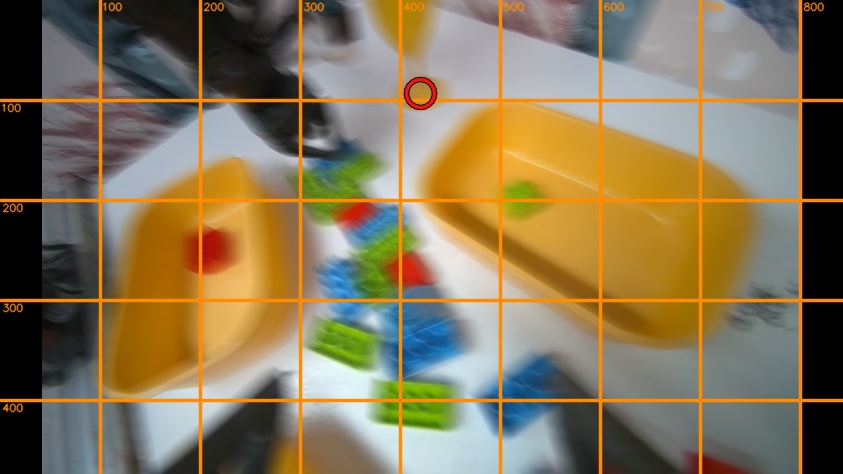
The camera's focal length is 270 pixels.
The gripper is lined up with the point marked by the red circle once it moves 0.6 cm right and 8.2 cm up.
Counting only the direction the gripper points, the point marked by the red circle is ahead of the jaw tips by 41.1 cm.
